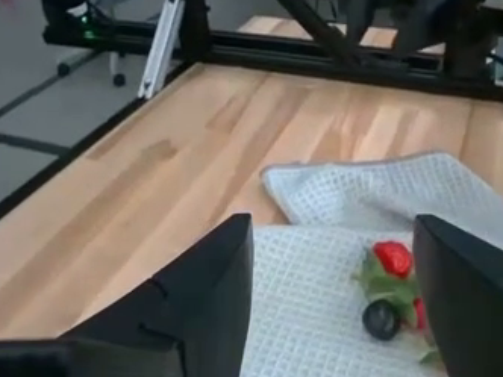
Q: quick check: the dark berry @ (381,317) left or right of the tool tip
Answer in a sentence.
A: With respect to the fingers, the dark berry @ (381,317) is located on the right.
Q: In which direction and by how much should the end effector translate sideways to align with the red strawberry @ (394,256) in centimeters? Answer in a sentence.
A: Relative to the jaws, the side-to-side position of the red strawberry @ (394,256) is 5.5 centimeters to the right.
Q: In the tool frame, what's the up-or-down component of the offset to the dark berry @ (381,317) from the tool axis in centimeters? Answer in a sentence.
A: From the hand camera's perspective, the dark berry @ (381,317) is offset from the gripper centerline by 15.5 centimeters down.
